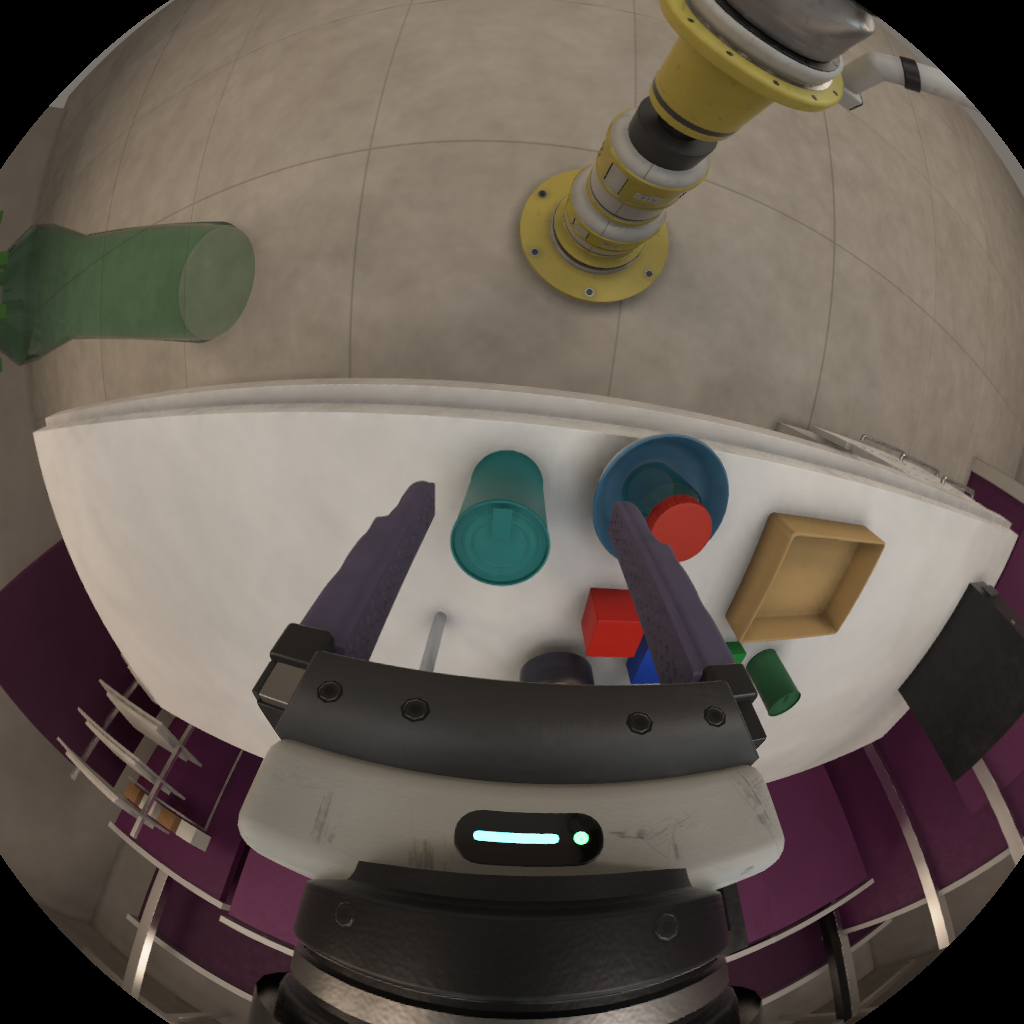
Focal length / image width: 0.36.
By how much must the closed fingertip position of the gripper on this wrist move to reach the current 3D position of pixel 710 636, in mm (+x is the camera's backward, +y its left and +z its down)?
(82, -48, 35)

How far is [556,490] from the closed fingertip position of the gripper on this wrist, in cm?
21.5

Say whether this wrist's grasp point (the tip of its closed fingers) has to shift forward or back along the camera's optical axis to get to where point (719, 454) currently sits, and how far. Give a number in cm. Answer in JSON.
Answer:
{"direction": "forward", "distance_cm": 18.4}

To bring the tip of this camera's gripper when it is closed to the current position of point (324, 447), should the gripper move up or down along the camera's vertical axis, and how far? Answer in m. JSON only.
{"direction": "up", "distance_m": 0.068}

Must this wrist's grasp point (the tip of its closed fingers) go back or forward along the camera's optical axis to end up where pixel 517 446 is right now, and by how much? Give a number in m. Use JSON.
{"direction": "forward", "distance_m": 0.191}

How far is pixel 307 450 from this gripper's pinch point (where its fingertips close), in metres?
0.311

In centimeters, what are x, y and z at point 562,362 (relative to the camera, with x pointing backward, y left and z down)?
(-100.9, -14.6, -43.2)

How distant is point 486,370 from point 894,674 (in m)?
1.542

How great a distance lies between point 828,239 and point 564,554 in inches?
59.02

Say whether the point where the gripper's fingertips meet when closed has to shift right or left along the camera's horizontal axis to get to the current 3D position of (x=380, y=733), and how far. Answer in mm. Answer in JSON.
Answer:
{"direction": "left", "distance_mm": 25}

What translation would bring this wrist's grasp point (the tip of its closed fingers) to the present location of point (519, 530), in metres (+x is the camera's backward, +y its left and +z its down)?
(-0.099, 0.000, 0.015)

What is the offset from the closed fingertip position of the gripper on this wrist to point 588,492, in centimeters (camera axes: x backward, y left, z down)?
(-21.0, -7.4, -1.8)

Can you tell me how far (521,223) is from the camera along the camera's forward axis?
79.0 centimetres

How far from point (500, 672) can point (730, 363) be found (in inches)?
43.35

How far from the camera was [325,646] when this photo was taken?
71 millimetres

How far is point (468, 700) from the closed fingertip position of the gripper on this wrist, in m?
0.118

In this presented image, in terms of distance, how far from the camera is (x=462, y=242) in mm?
854

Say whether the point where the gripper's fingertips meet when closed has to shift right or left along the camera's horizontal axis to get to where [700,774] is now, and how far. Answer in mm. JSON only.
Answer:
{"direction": "right", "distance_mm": 24}

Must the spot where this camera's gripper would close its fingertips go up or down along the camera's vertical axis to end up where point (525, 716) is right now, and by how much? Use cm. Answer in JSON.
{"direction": "down", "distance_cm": 3.5}

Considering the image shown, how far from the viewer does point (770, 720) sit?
60.5 centimetres
